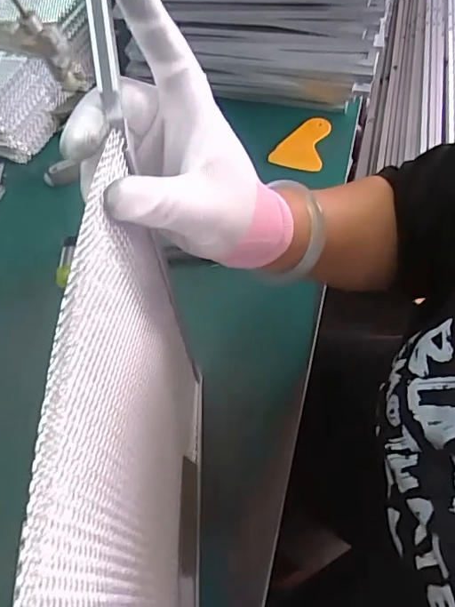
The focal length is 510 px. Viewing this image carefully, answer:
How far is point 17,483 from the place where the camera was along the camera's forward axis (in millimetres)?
534

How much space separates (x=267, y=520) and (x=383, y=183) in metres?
0.32

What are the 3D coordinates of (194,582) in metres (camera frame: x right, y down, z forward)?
(-0.024, 0.218, 0.433)

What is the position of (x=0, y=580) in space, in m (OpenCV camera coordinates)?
(-0.198, 0.241, 0.494)

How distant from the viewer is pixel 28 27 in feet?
0.91

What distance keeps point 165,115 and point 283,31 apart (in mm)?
454

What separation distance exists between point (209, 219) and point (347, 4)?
45.1 centimetres

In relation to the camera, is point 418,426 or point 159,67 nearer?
point 159,67

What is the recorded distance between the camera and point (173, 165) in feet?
0.92

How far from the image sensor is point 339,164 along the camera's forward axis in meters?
0.66

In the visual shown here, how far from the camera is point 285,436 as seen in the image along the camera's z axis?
1.724ft

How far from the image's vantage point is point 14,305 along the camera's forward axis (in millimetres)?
596

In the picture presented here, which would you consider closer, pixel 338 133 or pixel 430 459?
pixel 430 459

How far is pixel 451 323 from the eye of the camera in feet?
1.04

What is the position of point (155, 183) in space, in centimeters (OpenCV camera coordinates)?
(-3.4, -5.9, 24.5)

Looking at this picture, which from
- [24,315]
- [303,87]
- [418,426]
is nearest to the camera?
[418,426]

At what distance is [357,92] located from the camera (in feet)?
2.12

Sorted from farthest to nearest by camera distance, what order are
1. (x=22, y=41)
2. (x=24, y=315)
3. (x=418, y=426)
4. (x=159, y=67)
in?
(x=24, y=315) → (x=418, y=426) → (x=22, y=41) → (x=159, y=67)

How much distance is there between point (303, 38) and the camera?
2.041 ft

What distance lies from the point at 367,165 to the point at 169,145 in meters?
0.73

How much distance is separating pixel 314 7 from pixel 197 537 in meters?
0.57

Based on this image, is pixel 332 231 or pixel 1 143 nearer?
pixel 332 231
